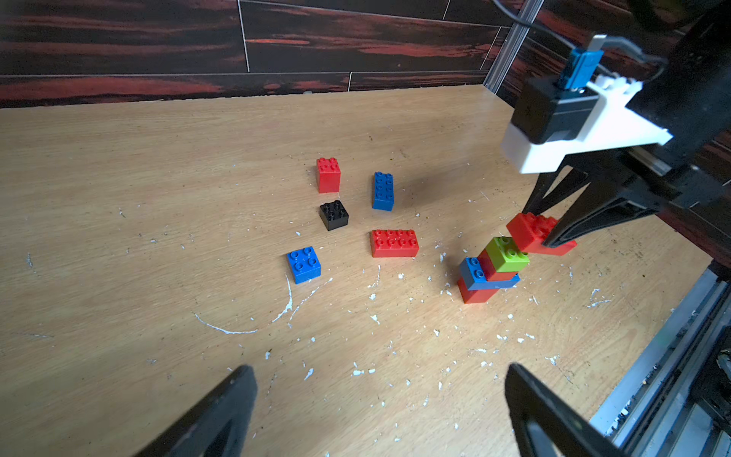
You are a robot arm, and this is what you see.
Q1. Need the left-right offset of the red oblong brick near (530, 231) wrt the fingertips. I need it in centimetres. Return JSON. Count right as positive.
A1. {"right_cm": 14.6}

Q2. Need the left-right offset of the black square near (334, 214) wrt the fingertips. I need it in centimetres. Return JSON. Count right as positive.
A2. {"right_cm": -5.4}

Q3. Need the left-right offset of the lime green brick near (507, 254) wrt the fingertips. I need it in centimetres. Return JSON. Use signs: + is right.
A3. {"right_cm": 14.2}

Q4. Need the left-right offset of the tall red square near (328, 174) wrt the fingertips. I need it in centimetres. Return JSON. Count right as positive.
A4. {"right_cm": -6.6}

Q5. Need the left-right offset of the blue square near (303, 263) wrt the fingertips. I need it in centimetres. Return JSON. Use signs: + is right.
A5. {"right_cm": -8.2}

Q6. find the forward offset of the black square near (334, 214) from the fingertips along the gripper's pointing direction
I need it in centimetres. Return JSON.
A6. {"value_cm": 26.5}

